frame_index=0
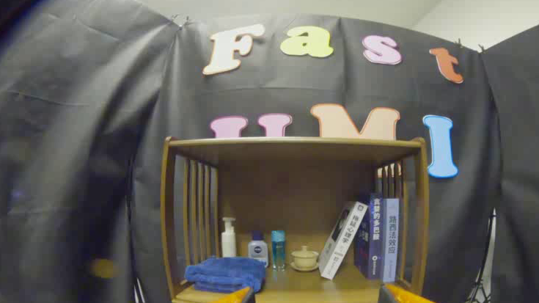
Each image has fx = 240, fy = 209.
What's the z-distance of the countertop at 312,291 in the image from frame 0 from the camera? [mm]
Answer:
460 mm
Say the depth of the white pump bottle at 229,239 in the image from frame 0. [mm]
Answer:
691 mm
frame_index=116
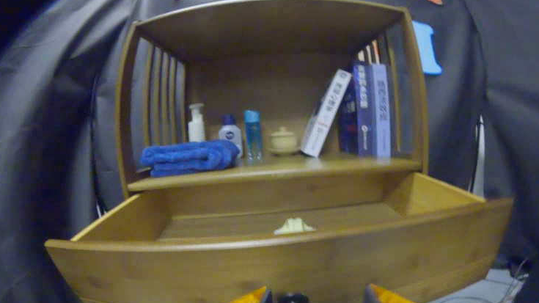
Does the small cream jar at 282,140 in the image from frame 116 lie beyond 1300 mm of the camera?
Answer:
No
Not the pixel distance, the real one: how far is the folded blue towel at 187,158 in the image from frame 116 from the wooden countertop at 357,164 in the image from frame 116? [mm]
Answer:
306 mm
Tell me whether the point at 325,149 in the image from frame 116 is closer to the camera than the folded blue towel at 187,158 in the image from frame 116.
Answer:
No
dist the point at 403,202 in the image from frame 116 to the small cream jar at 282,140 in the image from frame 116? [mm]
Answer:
335 mm
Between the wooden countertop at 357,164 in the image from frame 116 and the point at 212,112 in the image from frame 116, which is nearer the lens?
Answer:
The wooden countertop at 357,164 in the image from frame 116
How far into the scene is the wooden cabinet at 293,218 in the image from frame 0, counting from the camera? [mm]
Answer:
763 mm
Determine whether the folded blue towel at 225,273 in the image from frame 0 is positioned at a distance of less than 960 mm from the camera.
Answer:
Yes
